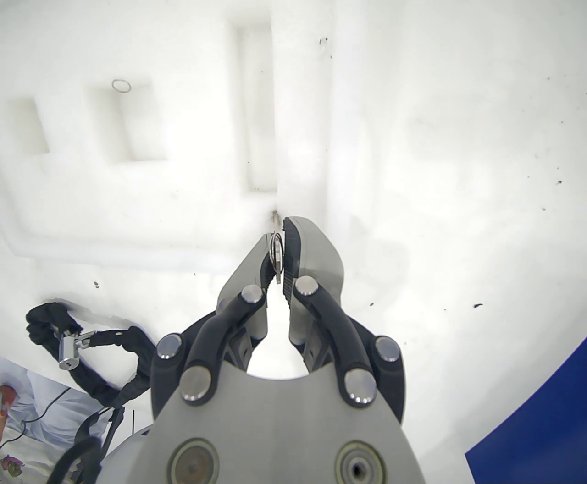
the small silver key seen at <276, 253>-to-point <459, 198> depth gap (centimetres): 4.8
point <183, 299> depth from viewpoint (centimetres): 23.5
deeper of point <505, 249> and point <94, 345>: point <94, 345>
